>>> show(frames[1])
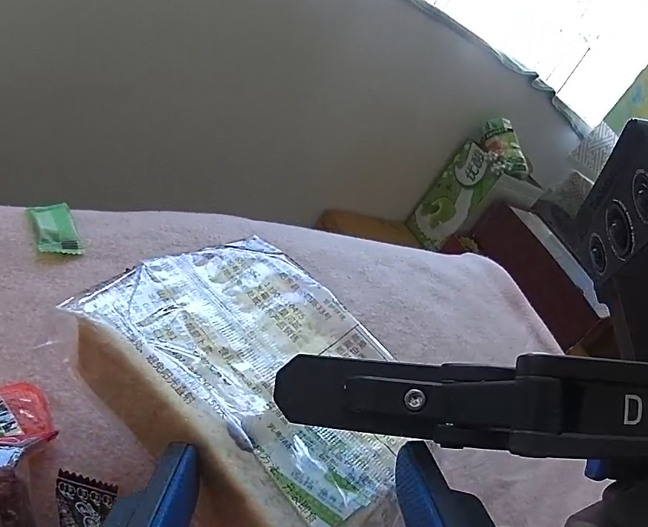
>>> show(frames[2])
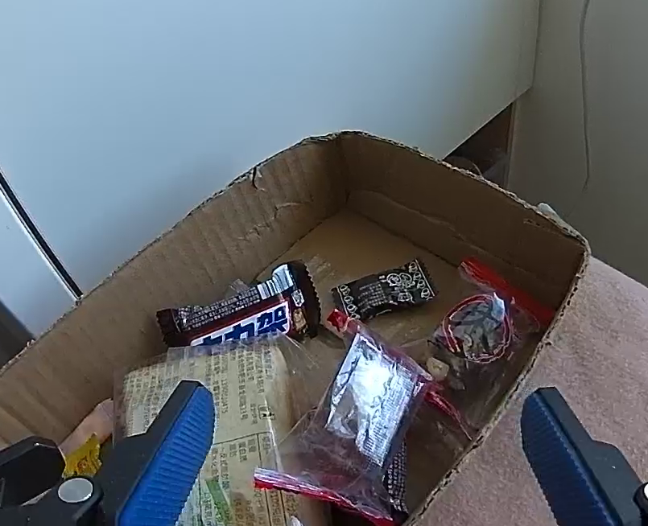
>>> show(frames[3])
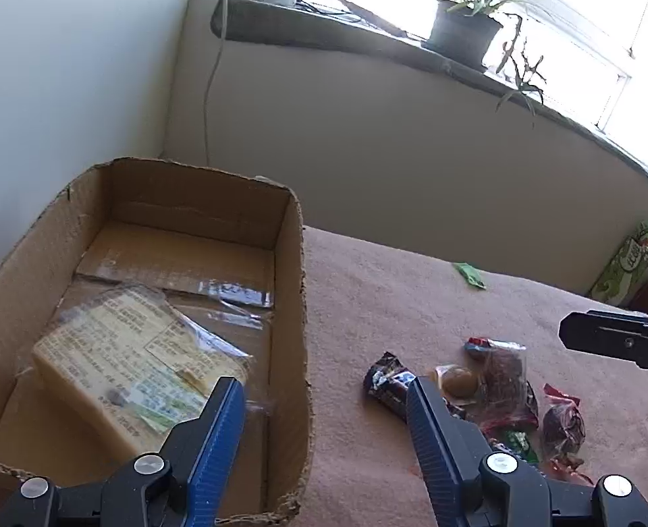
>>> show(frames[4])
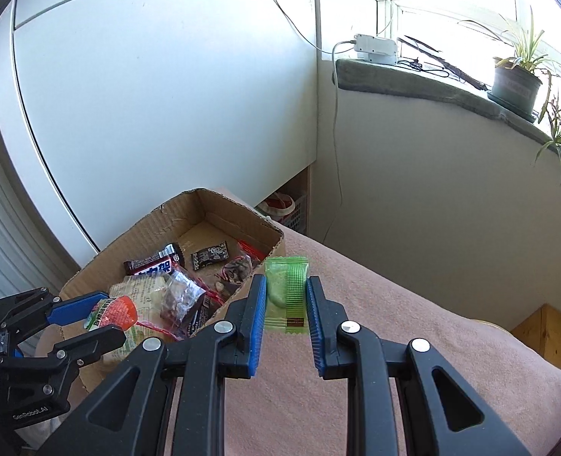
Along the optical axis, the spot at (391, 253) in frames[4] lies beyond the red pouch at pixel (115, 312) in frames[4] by 57 cm.
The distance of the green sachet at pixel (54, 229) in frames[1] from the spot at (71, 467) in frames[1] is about 13 cm.
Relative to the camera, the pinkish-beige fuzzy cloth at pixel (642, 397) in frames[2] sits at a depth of 20 cm.
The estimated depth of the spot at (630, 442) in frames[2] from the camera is 19 cm.
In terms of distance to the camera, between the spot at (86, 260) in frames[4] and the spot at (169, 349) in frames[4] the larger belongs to the spot at (86, 260) in frames[4].
